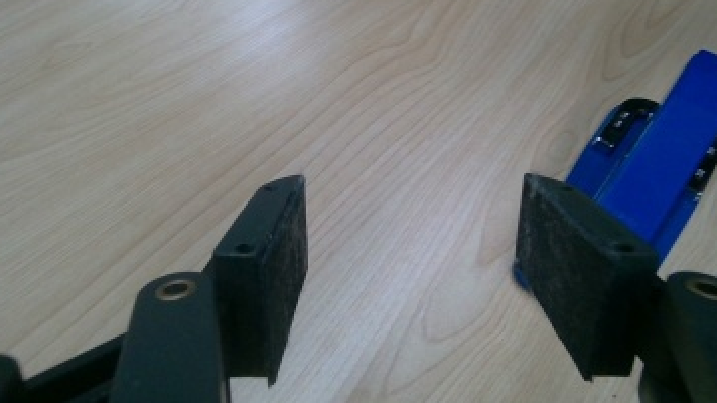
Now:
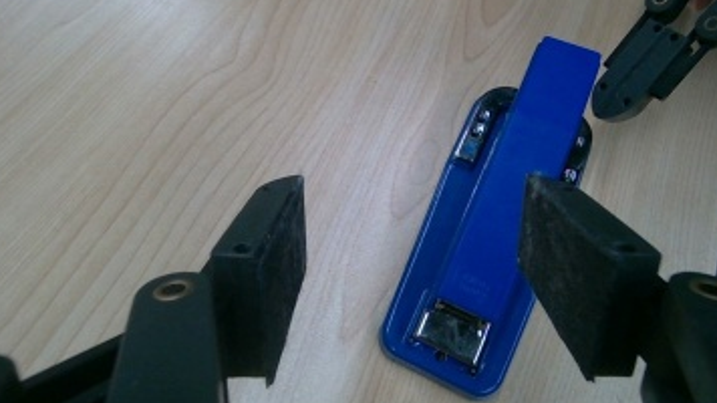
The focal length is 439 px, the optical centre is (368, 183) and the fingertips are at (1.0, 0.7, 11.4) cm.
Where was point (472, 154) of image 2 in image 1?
[612, 141]
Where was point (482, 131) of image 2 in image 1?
[622, 127]
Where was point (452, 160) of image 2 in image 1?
[591, 144]
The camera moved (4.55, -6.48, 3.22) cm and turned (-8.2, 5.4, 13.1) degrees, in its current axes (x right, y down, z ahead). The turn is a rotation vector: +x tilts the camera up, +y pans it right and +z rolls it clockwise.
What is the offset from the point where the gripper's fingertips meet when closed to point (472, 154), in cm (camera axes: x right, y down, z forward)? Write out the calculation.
In image 1: (612, 141)
Lens distortion: small
Without the rotation = (612, 141) rotated by (8.2, -5.4, -13.1) degrees = (545, 31)
Disparity in y = 31 - 154 = -123 px
Pixels from centre = 31 - 183 = -152 px
Depth = (focal length · move down - pixels from centre · move ahead) / disparity = (439 · (-6.48) - (-152) · 3.22) / (-123) = (-2844.72 - (-489.44)) / (-123) = -2355.28 / (-123) = 19.1 cm
Right of the camera = (x - centre x) · depth / focal length = (472 - 368) · 19.1 / 439 = 4.5 cm
Down from the camera = (y - centre y) · depth / focal length = (154 - 183) · 19.1 / 439 = -1.3 cm
From the fingertips = (right, down, depth) - fingertips = (4.5, -1.3, 19.1) - (1.0, 0.7, 11.4) = (3.5, -2.0, 7.7) cm
Would the fingertips close on that exact spot? no
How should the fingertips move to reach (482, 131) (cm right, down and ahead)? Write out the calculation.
In image 1: (622, 127)
Lens distortion: small
Without the rotation = (622, 127) rotated by (8.2, -5.4, -13.1) degrees = (552, 15)
Disparity in y = 15 - 131 = -116 px
Pixels from centre = 15 - 183 = -168 px
Depth = (focal length · move down - pixels from centre · move ahead) / disparity = (439 · (-6.48) - (-168) · 3.22) / (-116) = (-2844.72 - (-540.96)) / (-116) = -2303.76 / (-116) = 19.9 cm
Right of the camera = (x - centre x) · depth / focal length = (482 - 368) · 19.9 / 439 = 5.2 cm
Down from the camera = (y - centre y) · depth / focal length = (131 - 183) · 19.9 / 439 = -2.4 cm
From the fingertips = (right, down, depth) - fingertips = (5.2, -2.4, 19.9) - (1.0, 0.7, 11.4) = (4.2, -3.1, 8.5) cm
Would the fingertips close on that exact spot? no
